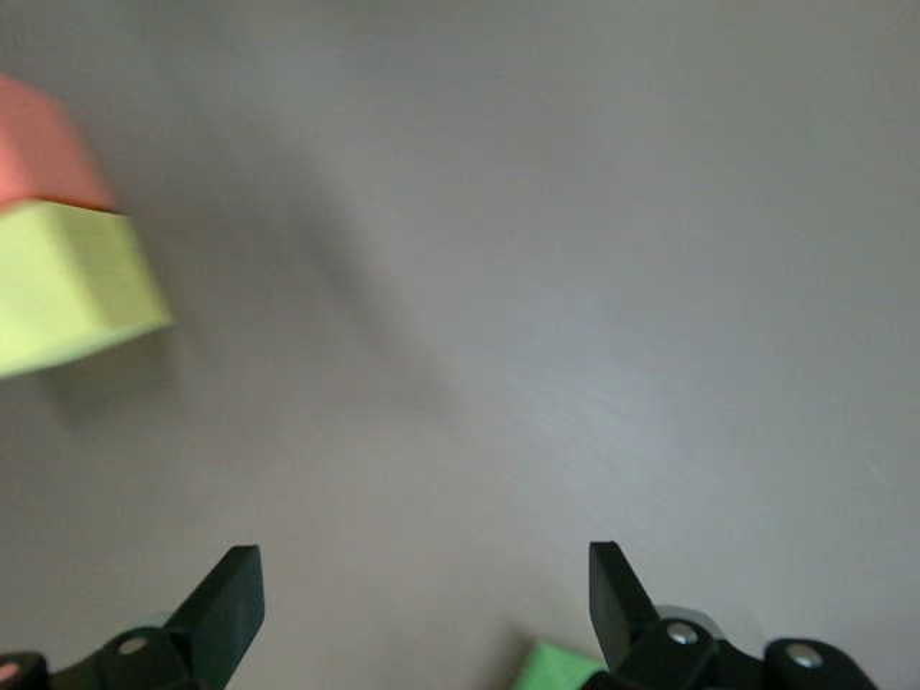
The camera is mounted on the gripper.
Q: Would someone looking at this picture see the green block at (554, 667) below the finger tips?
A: Yes.
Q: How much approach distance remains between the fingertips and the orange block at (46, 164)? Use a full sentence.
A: Only counting the approach direction, the orange block at (46, 164) is forward of the fingertip plane by 10.9 centimetres.
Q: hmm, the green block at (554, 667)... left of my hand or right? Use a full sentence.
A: With respect to the fingers, the green block at (554, 667) is located on the right.
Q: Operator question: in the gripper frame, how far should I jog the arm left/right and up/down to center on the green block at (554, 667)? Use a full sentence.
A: It's 6.6 centimetres right and 14.8 centimetres down in the gripper's frame.
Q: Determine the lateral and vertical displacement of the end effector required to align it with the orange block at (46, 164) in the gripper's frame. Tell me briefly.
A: The gripper should go 18.1 centimetres left and 13.3 centimetres up.
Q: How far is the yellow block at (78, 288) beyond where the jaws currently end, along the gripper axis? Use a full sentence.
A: The axial distance from the jaws to the yellow block at (78, 288) is 8.0 centimetres.
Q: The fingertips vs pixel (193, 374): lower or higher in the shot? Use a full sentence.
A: The fingertips are lower in the shot.
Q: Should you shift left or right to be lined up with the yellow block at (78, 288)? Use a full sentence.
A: In the photo, the yellow block at (78, 288) is found to the left of the gripper.
